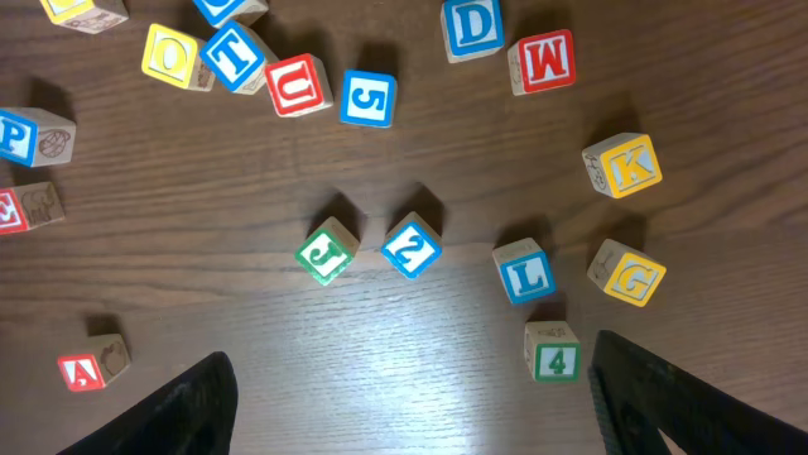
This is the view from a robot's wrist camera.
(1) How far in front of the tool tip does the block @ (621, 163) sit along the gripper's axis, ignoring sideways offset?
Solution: Measured along the approach axis, the fingertips are short of the block @ (621, 163) by 6.5 inches.
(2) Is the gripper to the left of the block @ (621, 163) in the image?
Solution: yes
